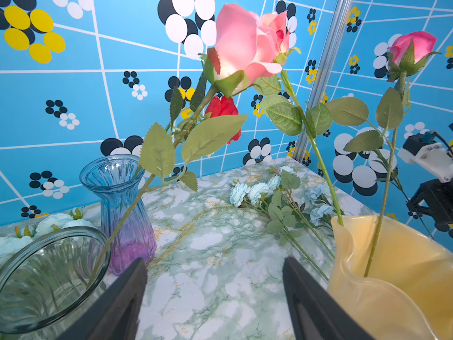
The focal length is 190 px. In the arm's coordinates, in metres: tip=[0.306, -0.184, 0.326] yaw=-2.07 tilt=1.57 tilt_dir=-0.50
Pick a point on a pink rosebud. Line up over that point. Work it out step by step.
Pink rosebud: pixel (423, 39)
Where the gripper would land: below the image
Offset right in the image ≈ 0.306 m
Offset up in the image ≈ 0.262 m
Image right, in the arm's axes = (cos(yaw), sin(yaw)) = (cos(-2.07), sin(-2.07)) = (-0.479, -0.878)
Image up, in the arm's axes = (-sin(yaw), cos(yaw)) = (0.878, -0.479)
Move = offset right * image right + offset up * image up = 0.306 * (-0.479, -0.878) + 0.262 * (0.878, -0.479) = (0.083, -0.394) m
New position = tip + move = (0.306, -0.184) + (0.083, -0.394) = (0.389, -0.578) m
Distance to move = sqrt(0.083^2 + (-0.394)^2) = 0.403 m
Lined up already (within 0.02 m)? 0.403 >= 0.02, so no
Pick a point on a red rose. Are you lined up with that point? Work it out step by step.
Red rose: pixel (222, 106)
Where the gripper would land: below the image
Offset right in the image ≈ 0.016 m
Offset up in the image ≈ 0.246 m
Image right, in the arm's axes = (cos(yaw), sin(yaw)) = (cos(-2.07), sin(-2.07)) = (-0.479, -0.878)
Image up, in the arm's axes = (-sin(yaw), cos(yaw)) = (0.878, -0.479)
Move = offset right * image right + offset up * image up = 0.016 * (-0.479, -0.878) + 0.246 * (0.878, -0.479) = (0.208, -0.132) m
New position = tip + move = (0.306, -0.184) + (0.208, -0.132) = (0.514, -0.316) m
Distance to move = sqrt(0.208^2 + (-0.132)^2) = 0.246 m
Lined up (within 0.02 m)? 0.246 >= 0.02, so no
